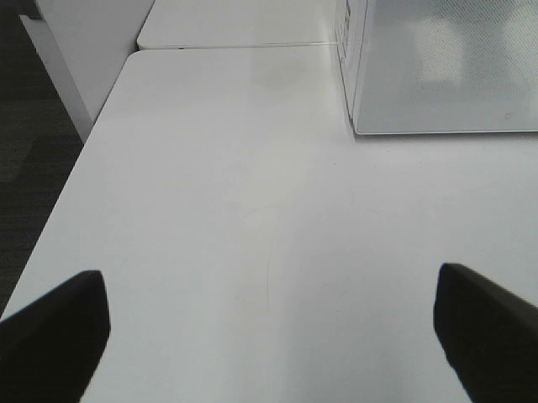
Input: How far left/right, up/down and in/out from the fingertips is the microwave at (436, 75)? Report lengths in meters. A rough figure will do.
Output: 0.19 m right; 0.02 m up; 0.37 m forward
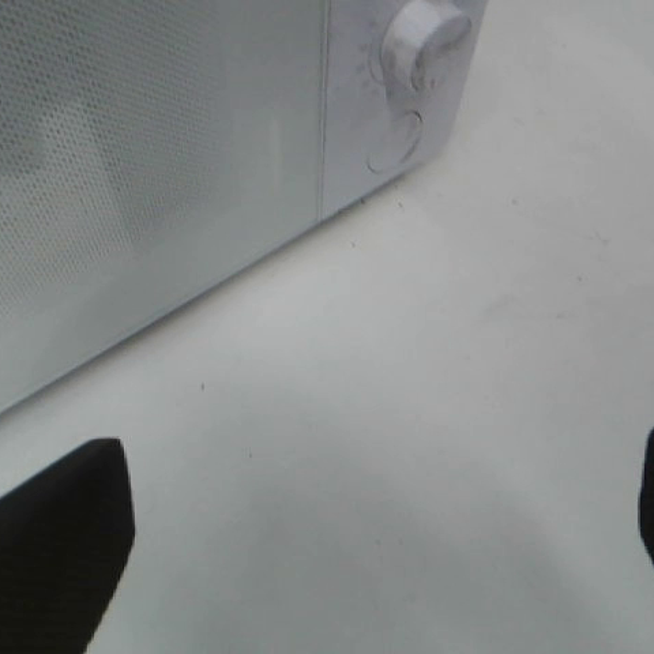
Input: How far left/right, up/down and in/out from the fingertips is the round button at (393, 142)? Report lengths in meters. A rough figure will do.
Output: 0.01 m right; 0.03 m up; 0.24 m forward
